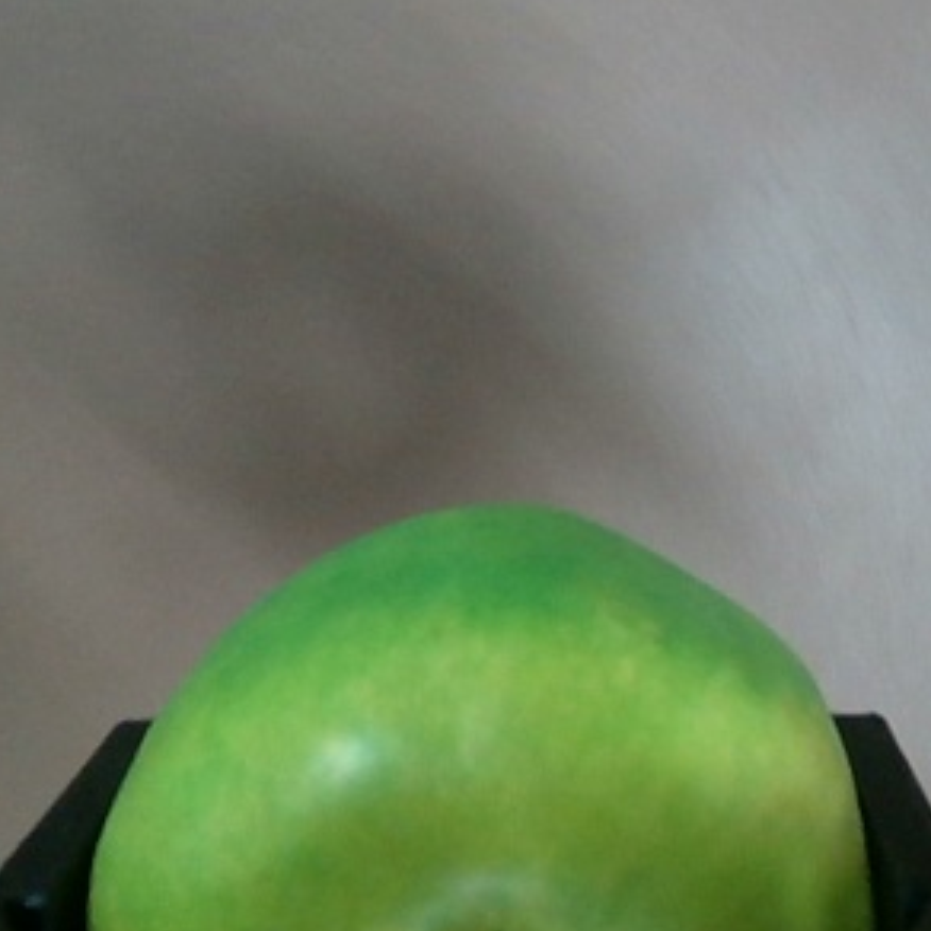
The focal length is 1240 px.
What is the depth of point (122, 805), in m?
0.119
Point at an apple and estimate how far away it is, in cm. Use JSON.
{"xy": [495, 798], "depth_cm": 10.6}
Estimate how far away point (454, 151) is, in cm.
27.7
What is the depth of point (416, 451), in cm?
28.1
